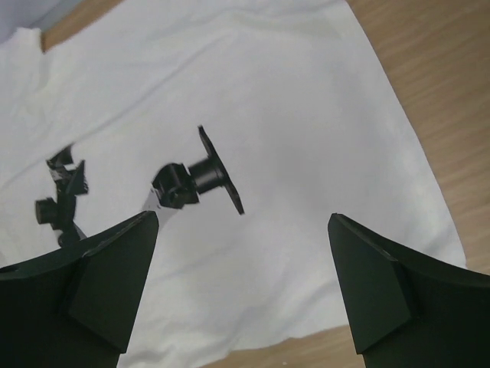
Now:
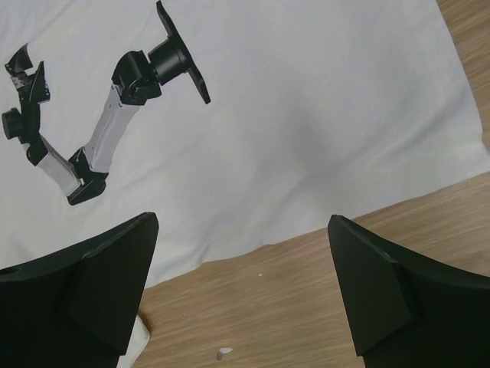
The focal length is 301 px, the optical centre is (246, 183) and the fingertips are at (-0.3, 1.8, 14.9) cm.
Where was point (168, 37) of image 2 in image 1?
[207, 156]
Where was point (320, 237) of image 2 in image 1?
[340, 331]
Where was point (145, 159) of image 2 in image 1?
[179, 256]
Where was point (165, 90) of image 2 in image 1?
[202, 199]
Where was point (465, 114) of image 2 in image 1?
[453, 248]
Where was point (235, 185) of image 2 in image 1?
[263, 285]
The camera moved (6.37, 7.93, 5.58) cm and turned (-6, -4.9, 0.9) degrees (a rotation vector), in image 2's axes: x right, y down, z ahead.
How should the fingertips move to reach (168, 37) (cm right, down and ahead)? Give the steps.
Same point in image 1: (207, 156)
Lens distortion: small
With the camera's turn undone = (207, 156) rotated by (6, 4.9, -0.9) degrees = (232, 125)
Shift in y = 125 - 37 = 88 px
Pixels from centre = 125 - 183 = -58 px
Depth = (focal length * move down - pixels from centre * move ahead) / shift = (301 * 7.93 - (-58) * 5.58) / 88 = (2386.93 - (-323.64)) / 88 = 2710.57 / 88 = 30.8 cm
Right of the camera: about -8.1 cm
Down from the camera: about -15.1 cm
From the fingertips = (right, down, depth) - fingertips = (-8.1, -15.1, 30.8) - (-0.3, 1.8, 14.9) = (-7.8, -16.9, 15.9) cm
Between the fingers? no
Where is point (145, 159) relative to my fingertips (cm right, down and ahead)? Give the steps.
Same point in image 1: (179, 256)
Lens distortion: small
With the camera's turn undone = (179, 256) rotated by (6, 4.9, -0.9) degrees = (207, 223)
Shift in y = 223 - 159 = 64 px
Pixels from centre = 223 - 183 = 40 px
Depth = (focal length * move down - pixels from centre * move ahead) / shift = (301 * 7.93 - 40 * 5.58) / 64 = (2386.93 - 223.2) / 64 = 2163.73 / 64 = 33.8 cm
Right of the camera = (x - centre x) * depth / focal length = (145 - 246) * 33.8 / 301 = -11.3 cm
Down from the camera = (y - centre y) * depth / focal length = (159 - 183) * 33.8 / 301 = -2.7 cm
From the fingertips = (right, down, depth) - fingertips = (-11.3, -2.7, 33.8) - (-0.3, 1.8, 14.9) = (-11.0, -4.5, 18.9) cm
Between the fingers? no
